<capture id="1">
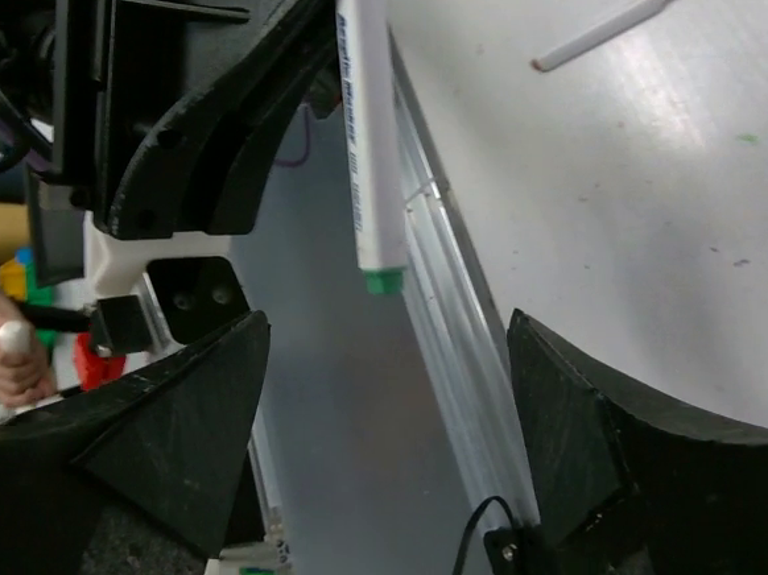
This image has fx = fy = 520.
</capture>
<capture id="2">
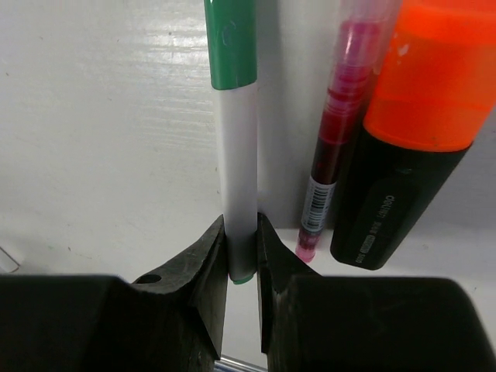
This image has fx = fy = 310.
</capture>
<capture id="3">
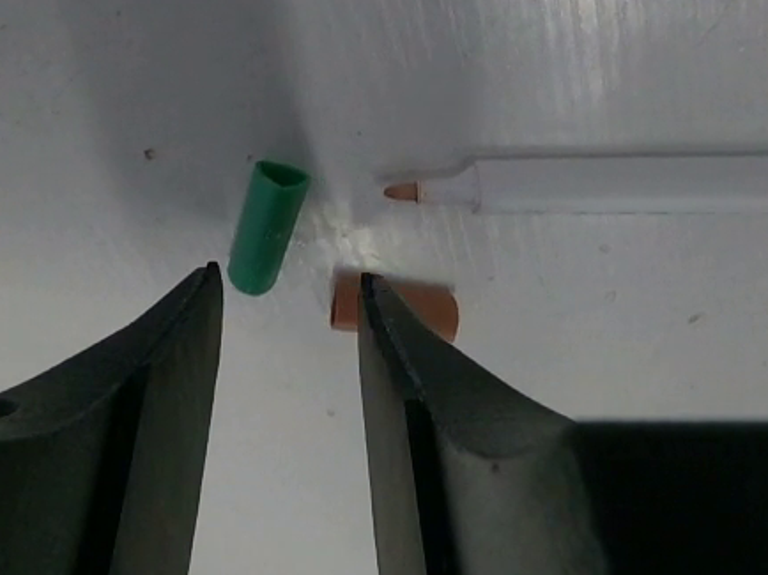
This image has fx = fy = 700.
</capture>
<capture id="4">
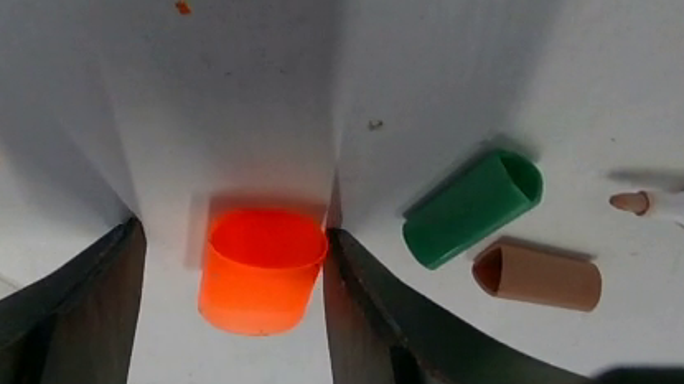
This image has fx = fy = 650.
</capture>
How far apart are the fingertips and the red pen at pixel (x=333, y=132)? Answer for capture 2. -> 7.4cm.
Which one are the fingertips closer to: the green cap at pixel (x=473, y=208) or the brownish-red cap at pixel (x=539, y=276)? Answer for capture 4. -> The green cap.
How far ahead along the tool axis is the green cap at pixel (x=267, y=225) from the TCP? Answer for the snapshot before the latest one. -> 1.6cm.
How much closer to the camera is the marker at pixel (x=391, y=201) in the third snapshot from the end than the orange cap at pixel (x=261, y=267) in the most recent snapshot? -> 3.7cm.
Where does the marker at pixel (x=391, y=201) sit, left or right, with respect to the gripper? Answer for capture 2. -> Right.
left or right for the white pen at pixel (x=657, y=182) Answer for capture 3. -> Right.
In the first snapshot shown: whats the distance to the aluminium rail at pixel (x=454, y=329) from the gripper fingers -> 33.0cm.
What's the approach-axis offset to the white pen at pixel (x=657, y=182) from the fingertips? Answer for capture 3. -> 2.5cm.
